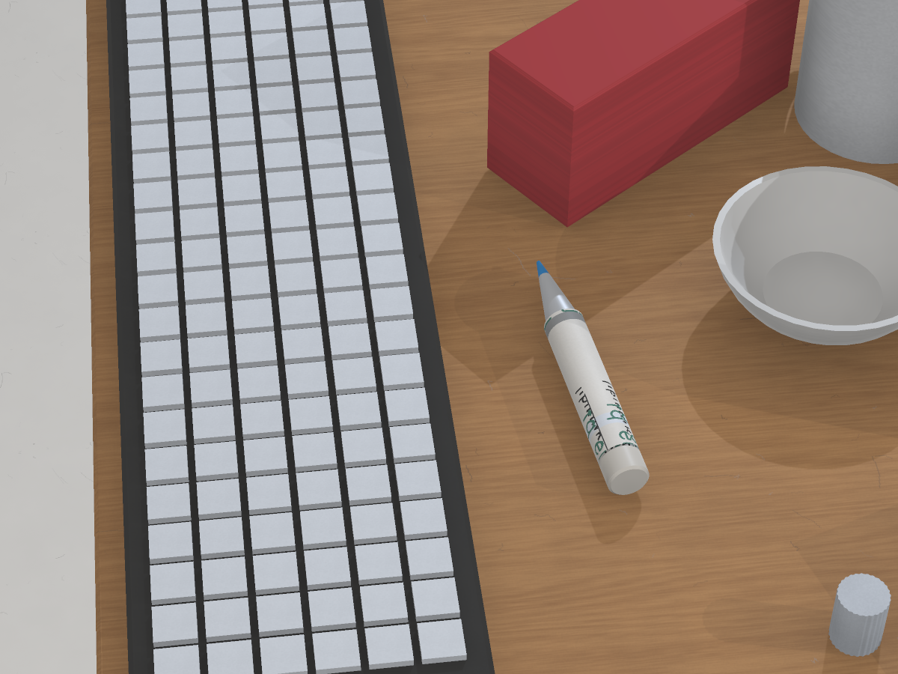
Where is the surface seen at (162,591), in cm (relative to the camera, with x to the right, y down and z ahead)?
(-10.5, 9.3, 84.1)

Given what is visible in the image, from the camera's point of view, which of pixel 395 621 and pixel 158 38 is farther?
pixel 158 38

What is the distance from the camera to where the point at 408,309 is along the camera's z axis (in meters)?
0.941

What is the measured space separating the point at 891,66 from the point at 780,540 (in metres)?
0.230

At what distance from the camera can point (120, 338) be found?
93.4cm

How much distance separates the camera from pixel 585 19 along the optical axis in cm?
98.8

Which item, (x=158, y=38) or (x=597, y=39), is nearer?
(x=597, y=39)

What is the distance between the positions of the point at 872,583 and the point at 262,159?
336mm

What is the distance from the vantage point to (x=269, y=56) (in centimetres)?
105.2

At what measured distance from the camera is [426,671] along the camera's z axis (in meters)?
0.821

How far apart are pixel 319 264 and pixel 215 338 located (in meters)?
0.061

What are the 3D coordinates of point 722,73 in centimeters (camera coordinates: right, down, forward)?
(12.1, -11.6, 101.4)

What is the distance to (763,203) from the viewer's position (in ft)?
3.202

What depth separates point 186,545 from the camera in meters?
0.856

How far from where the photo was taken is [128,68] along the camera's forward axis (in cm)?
105.0

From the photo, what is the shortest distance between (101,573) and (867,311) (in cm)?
33.4

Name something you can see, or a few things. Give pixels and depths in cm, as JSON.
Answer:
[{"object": "cap", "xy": [859, 614], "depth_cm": 82.5}, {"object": "block", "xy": [626, 91], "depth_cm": 96.9}]
